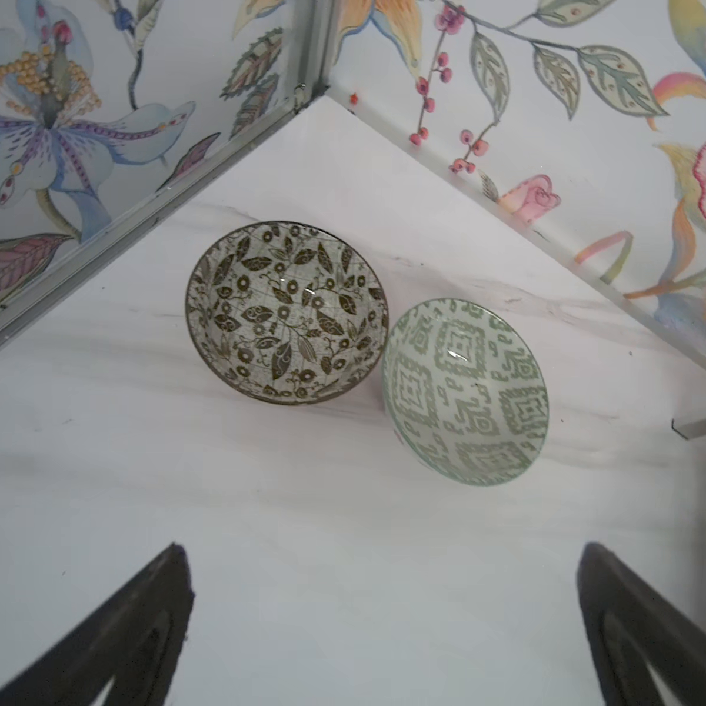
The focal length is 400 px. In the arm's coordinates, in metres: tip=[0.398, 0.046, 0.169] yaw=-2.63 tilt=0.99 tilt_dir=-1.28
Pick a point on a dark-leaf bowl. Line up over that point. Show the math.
Dark-leaf bowl: pixel (284, 312)
Spot straight below the gripper: (292, 572)
Offset right in the image ≈ -0.023 m
Offset up in the image ≈ 0.153 m
Image right, in the arm's axes = (cos(yaw), sin(yaw)) = (cos(-2.63), sin(-2.63)) = (-0.872, -0.490)
Image up, in the arm's axes = (-sin(yaw), cos(yaw)) = (0.490, -0.872)
Move = offset right × image right + offset up × image up = -0.023 × (-0.872, -0.490) + 0.153 × (0.490, -0.872) = (0.095, -0.122) m
Target = tip + move = (0.398, 0.046) + (0.095, -0.122) = (0.493, -0.076) m
Length of the move = √(0.095² + (-0.122)²) = 0.155 m
Already lined up (within 0.02 m)? 0.155 ≥ 0.02, so no
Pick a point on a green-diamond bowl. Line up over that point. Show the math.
Green-diamond bowl: pixel (465, 392)
Spot straight below the gripper: (292, 572)
Offset right in the image ≈ 0.116 m
Offset up in the image ≈ 0.114 m
Image right, in the arm's axes = (cos(yaw), sin(yaw)) = (cos(-2.63), sin(-2.63)) = (-0.872, -0.490)
Image up, in the arm's axes = (-sin(yaw), cos(yaw)) = (0.490, -0.872)
Move = offset right × image right + offset up × image up = 0.116 × (-0.872, -0.490) + 0.114 × (0.490, -0.872) = (-0.045, -0.156) m
Target = tip + move = (0.398, 0.046) + (-0.045, -0.156) = (0.353, -0.110) m
Length of the move = √((-0.045)² + (-0.156)²) = 0.162 m
Already lined up (within 0.02 m)? 0.162 ≥ 0.02, so no
